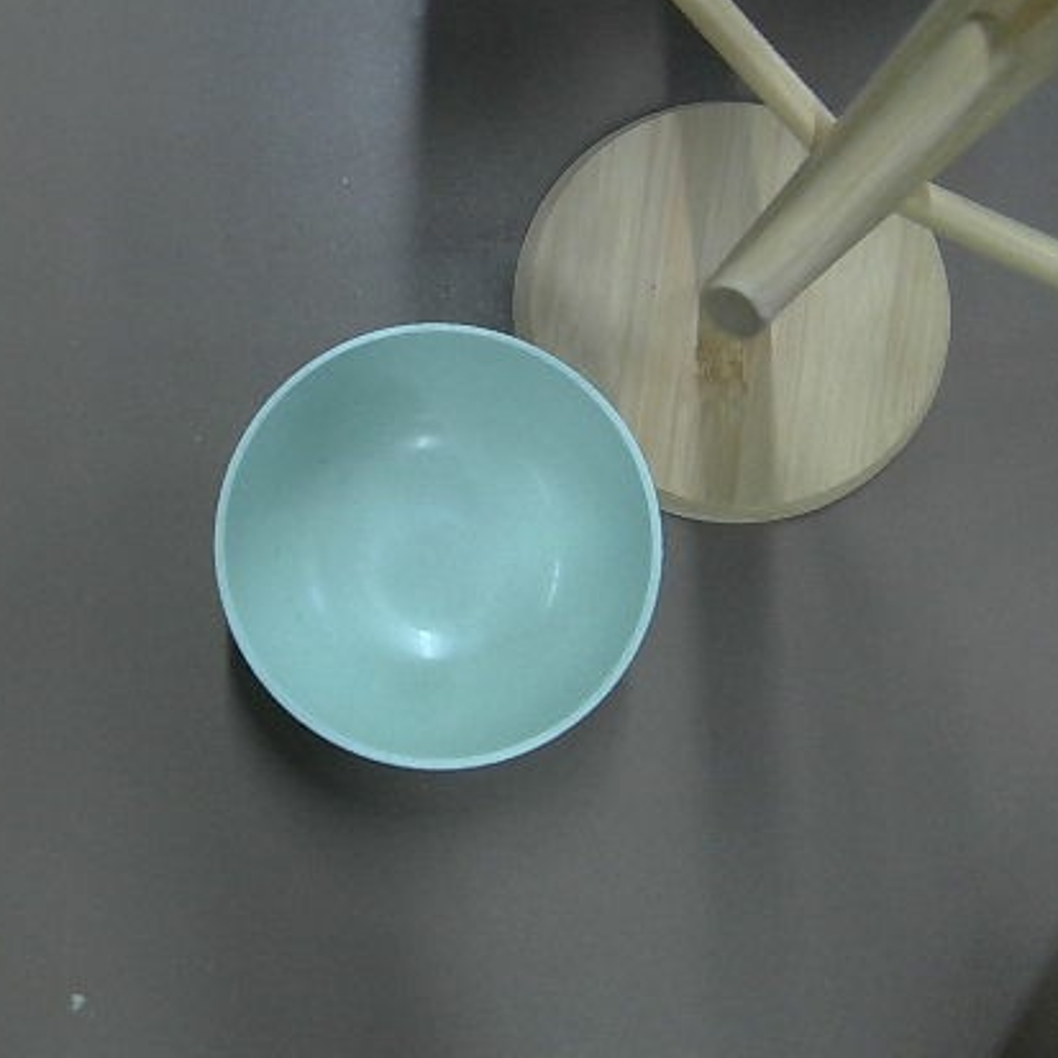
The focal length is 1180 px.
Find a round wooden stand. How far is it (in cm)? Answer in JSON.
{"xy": [764, 429], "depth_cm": 40.4}
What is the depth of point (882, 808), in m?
0.392
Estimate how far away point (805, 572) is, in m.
0.405
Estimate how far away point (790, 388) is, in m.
0.406
